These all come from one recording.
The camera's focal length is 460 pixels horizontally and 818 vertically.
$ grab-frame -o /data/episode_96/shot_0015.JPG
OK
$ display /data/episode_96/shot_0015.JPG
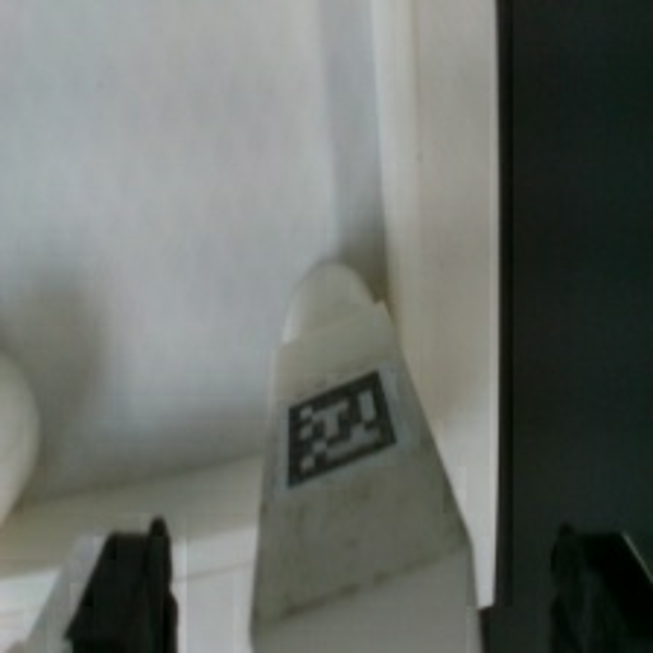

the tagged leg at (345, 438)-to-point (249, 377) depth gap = 0.07 metres.
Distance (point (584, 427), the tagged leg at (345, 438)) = 0.12 metres.
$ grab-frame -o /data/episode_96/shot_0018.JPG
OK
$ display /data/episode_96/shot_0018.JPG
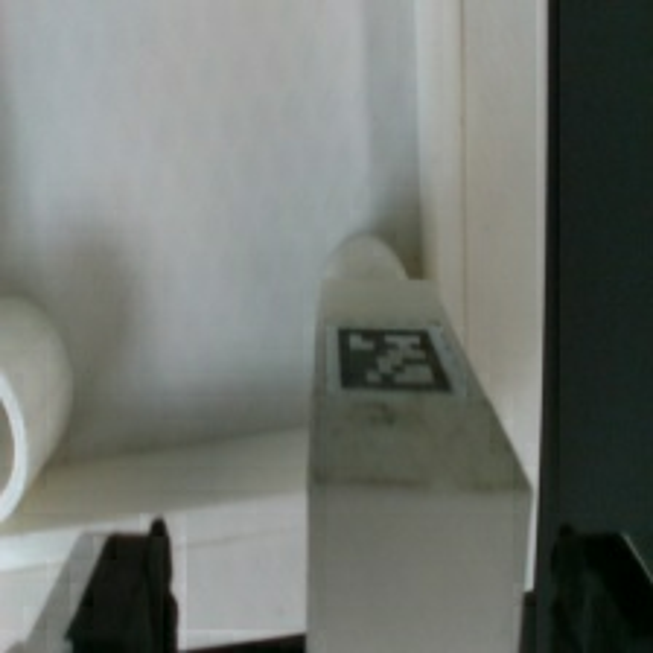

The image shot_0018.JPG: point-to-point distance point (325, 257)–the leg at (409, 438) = 0.08 metres.
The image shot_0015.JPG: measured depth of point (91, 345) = 0.15 metres.
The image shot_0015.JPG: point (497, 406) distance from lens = 0.14 metres.
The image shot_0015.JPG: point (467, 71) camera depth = 0.12 metres.
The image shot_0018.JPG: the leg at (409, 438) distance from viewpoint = 0.07 metres.
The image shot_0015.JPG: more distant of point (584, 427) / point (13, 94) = Point (584, 427).
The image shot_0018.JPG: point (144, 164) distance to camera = 0.15 metres.
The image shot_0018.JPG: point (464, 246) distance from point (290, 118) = 0.06 metres.
